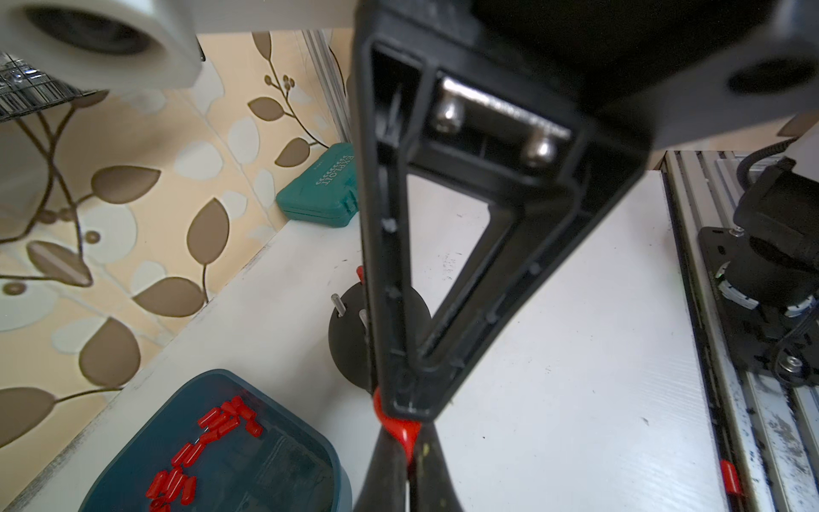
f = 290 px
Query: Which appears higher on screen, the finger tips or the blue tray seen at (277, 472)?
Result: The finger tips are higher in the camera image.
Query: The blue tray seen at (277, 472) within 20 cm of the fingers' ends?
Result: no
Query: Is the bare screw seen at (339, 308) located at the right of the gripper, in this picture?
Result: no
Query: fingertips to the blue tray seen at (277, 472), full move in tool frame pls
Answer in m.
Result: In the gripper frame, the offset from the fingertips to the blue tray seen at (277, 472) is 0.143 m left, 0.248 m down and 0.114 m forward.
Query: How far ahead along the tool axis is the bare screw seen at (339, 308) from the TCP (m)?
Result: 0.175 m or so.
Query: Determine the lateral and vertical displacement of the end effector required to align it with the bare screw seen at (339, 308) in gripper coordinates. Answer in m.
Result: Move the gripper 0.071 m left and 0.089 m down.
